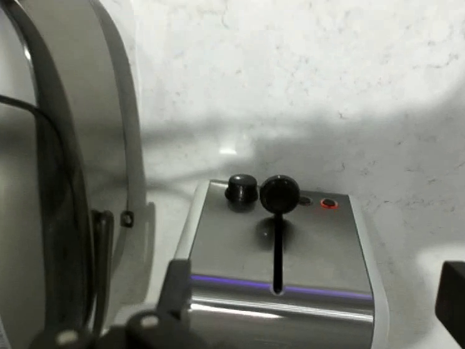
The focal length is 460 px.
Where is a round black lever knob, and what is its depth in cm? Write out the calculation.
Position in the image: (280, 194)
Edges: (260, 194), (300, 194)
Size in pixels = 300 - 260 = 40 px
Real size ~ 3.1 cm
Distance = focal length * real size / size in pixels = 460 * 3.1 / 40 = 35.6 cm
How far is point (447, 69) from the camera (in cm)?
38.2
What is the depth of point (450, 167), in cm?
42.8
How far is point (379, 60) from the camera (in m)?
0.383
